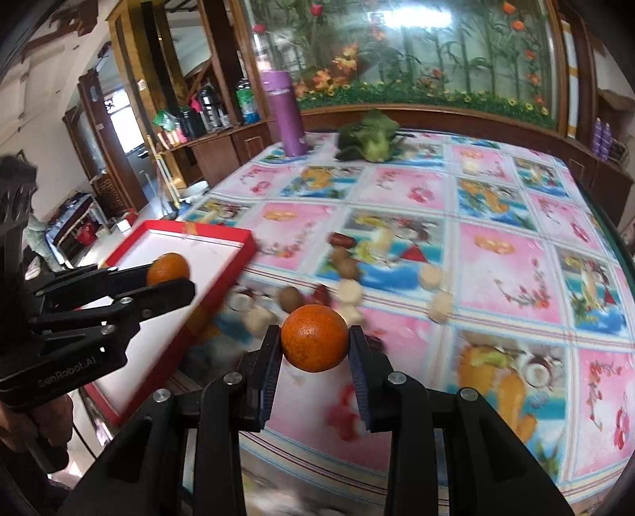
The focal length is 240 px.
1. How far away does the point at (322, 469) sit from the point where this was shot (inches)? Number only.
4.7
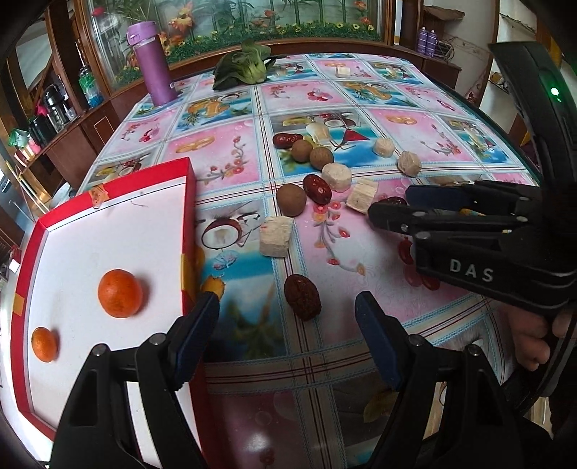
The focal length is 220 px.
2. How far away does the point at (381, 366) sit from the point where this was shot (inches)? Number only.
2.8
